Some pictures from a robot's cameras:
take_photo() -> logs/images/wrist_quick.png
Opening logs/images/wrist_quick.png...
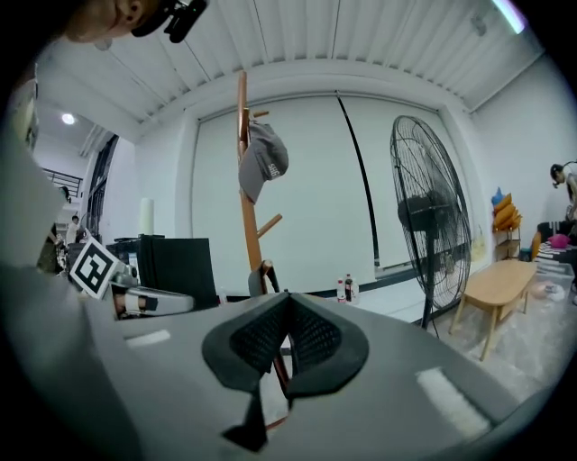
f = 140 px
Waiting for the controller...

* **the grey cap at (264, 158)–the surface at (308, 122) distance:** 1279mm.
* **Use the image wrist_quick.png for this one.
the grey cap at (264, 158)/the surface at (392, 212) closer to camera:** The grey cap at (264, 158).
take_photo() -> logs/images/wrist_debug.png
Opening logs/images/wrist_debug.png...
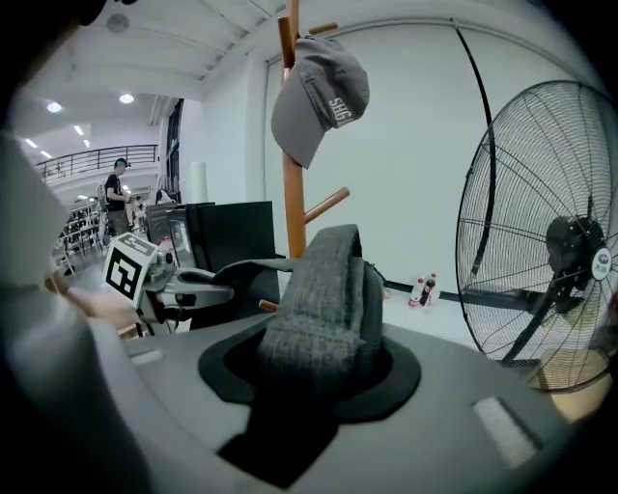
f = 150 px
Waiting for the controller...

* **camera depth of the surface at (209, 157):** 1376mm.
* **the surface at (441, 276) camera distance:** 752mm.
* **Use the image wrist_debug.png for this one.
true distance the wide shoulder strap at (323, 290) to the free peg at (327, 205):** 188mm.
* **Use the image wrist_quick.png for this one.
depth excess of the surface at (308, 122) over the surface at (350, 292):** 205mm.
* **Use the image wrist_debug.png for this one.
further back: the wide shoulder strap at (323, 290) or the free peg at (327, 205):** The free peg.
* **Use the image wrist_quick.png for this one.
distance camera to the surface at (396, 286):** 1067mm.
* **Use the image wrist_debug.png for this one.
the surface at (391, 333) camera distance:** 68mm.
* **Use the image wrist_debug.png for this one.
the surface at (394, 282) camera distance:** 972mm.
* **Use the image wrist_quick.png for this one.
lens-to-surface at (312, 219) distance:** 1128mm.
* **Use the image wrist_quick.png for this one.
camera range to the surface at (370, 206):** 1096mm.
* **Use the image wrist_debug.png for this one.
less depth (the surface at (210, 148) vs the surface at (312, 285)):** The surface at (312, 285).
